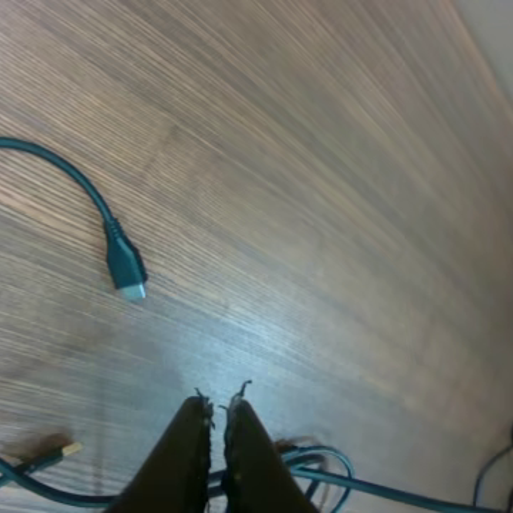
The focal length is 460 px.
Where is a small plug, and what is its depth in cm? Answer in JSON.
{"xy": [123, 255], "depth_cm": 28.8}
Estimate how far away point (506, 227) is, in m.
0.585
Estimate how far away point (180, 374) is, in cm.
32.9
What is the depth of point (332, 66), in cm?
37.8
